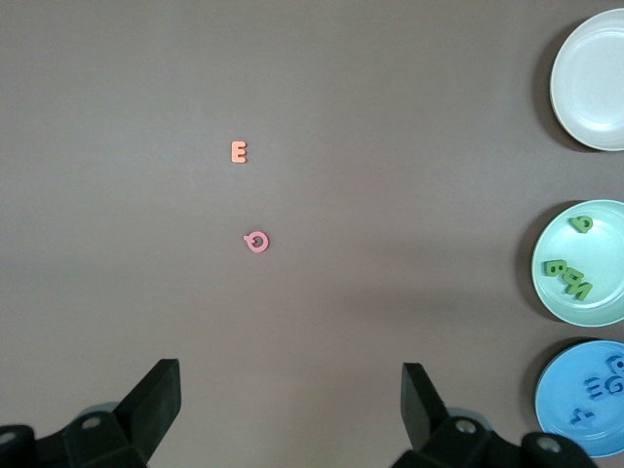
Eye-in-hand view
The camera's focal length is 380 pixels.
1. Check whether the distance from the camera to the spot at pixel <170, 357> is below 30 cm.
No.
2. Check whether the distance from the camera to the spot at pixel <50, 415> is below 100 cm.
Yes.
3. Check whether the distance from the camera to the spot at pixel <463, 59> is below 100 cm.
Yes.
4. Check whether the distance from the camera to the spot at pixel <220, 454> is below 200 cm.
Yes.
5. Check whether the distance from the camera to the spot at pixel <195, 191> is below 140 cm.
Yes.
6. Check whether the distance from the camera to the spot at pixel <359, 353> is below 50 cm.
No.
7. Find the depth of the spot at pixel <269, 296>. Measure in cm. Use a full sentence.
The spot at pixel <269, 296> sits 60.3 cm from the camera.
